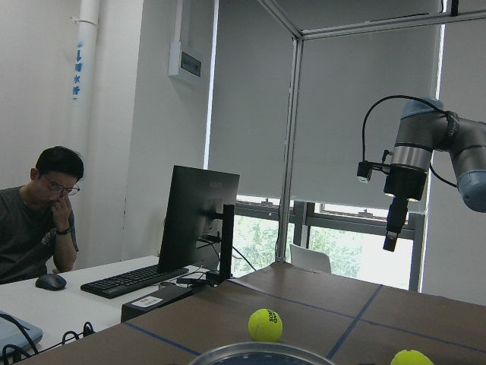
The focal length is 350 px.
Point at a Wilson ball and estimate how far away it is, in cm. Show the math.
Pixel: (266, 326)
Endpoints: (248, 325), (282, 325)
Span in pixels = 282 - 248 = 34 px
Actual span: about 6.6 cm
Distance from the camera = focal length * actual span / span in pixels = 350 * 6.6 / 34 = 67.9 cm
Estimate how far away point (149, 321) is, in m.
0.759
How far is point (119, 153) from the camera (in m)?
2.334
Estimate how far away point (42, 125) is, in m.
2.362
